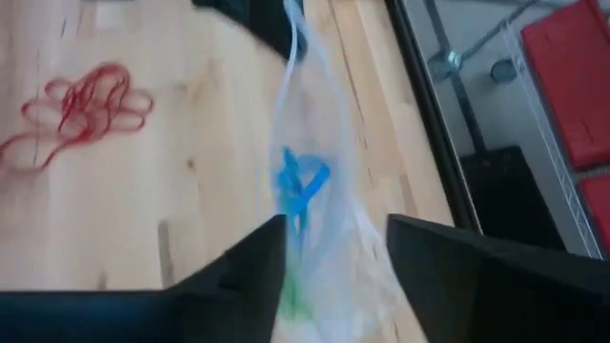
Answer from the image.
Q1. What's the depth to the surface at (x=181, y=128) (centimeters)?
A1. 34.3 cm.

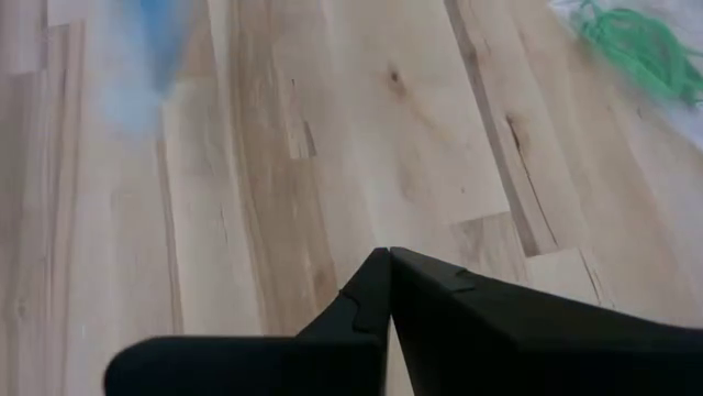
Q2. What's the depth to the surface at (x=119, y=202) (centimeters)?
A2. 24.6 cm.

